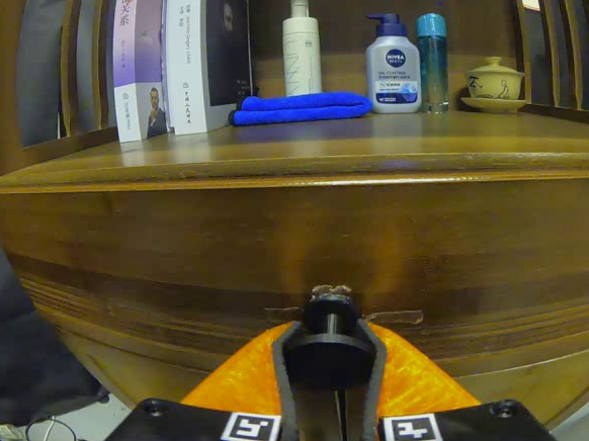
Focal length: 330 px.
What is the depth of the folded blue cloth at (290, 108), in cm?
31.8
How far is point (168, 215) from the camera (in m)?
0.140
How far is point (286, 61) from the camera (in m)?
0.351
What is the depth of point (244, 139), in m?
0.206
